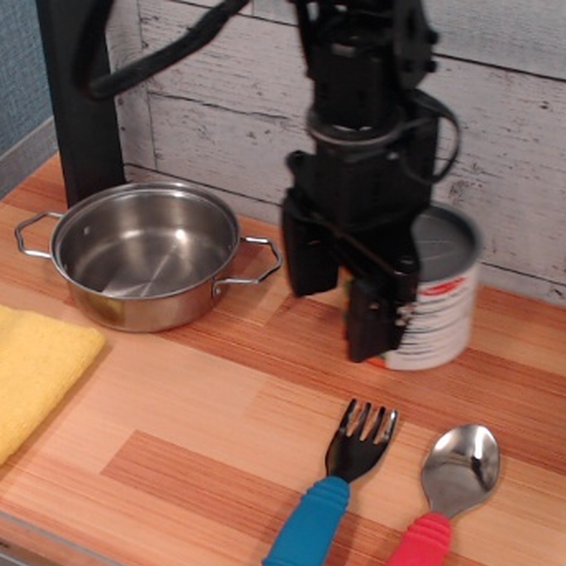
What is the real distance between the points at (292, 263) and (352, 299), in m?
0.061
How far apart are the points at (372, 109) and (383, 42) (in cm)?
2.5
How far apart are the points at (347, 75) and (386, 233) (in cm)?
7.0
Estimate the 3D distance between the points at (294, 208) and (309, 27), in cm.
9.6
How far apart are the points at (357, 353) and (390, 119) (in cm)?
10.6
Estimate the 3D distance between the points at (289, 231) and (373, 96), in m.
0.101
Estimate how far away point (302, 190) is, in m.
0.470
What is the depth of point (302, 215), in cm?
46.8
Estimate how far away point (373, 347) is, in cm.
46.0
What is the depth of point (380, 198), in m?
0.427
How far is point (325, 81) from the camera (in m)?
0.393
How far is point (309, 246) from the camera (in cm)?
48.3
